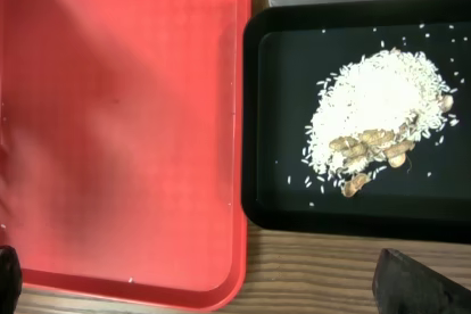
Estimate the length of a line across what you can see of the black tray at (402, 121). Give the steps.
Real size ≈ 19.0 cm
Opposite edges: (402, 0), (402, 237)
Size in pixels = 237 − 0 = 237 px
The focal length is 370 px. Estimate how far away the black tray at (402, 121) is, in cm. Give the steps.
Depth = focal length × real size / size in pixels = 370 × 19.0 / 237 = 29.7 cm
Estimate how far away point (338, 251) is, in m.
0.328
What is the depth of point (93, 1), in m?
0.390
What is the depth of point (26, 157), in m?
0.410
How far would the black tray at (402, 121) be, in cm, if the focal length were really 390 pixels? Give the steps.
Depth = focal length × real size / size in pixels = 390 × 19.0 / 237 = 31.3 cm
